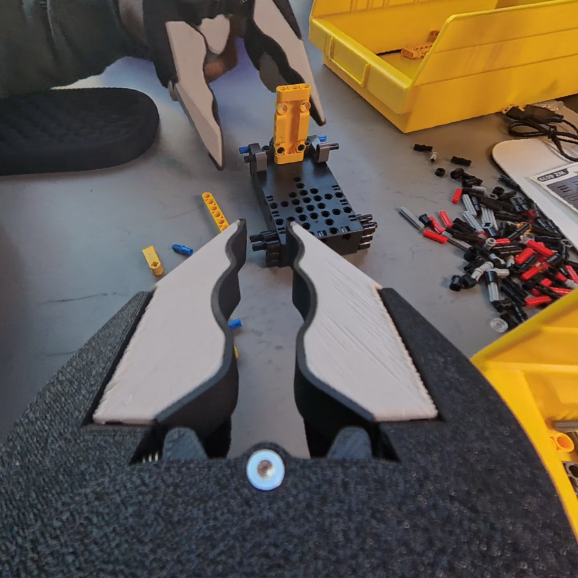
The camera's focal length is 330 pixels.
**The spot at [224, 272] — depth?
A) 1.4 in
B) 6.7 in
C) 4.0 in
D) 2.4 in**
C

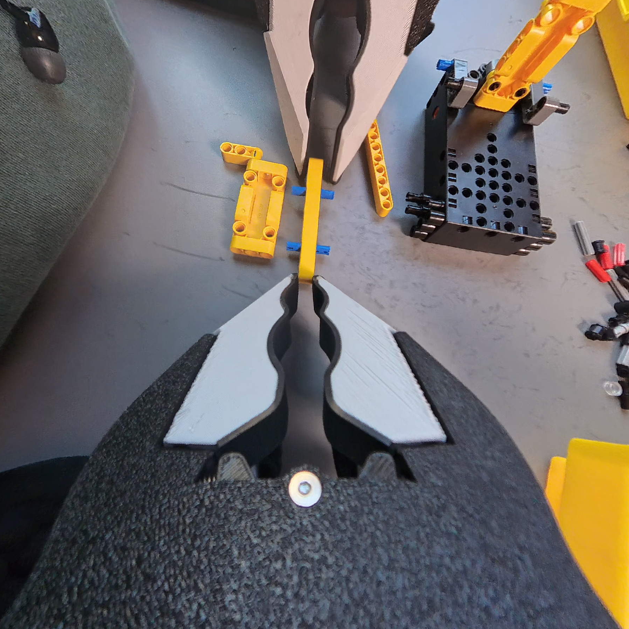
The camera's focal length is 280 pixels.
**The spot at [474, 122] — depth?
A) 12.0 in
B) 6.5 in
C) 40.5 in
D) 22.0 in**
B

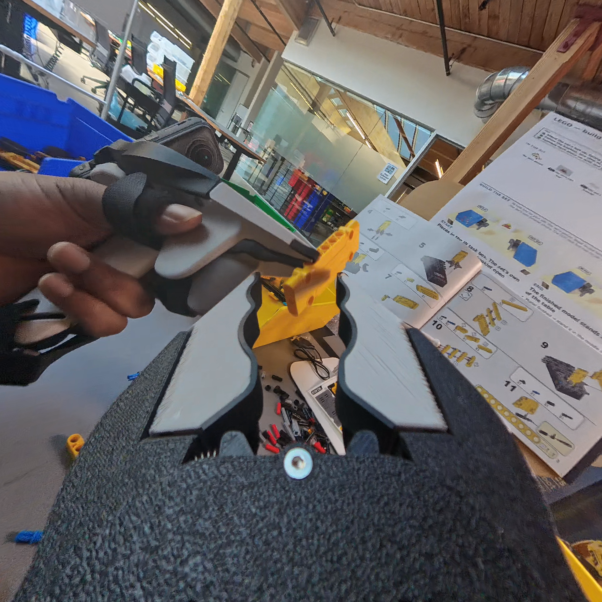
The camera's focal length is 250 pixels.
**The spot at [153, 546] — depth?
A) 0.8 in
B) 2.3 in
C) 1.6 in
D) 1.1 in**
C

